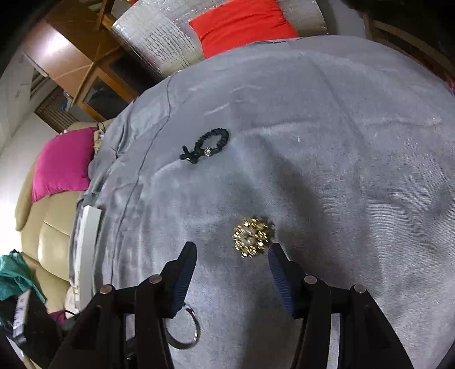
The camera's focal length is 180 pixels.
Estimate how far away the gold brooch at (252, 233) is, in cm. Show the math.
Real size ≈ 3.6 cm
Edges: (252, 217), (254, 256)
Apparent size = √((254 - 252)² + (256 - 217)²) = 39 px
Depth = focal length · real size / apparent size = 180 · 3.6 / 39 = 16.6 cm
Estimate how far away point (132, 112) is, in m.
0.57
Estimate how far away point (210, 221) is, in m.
0.20
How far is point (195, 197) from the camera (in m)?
0.23
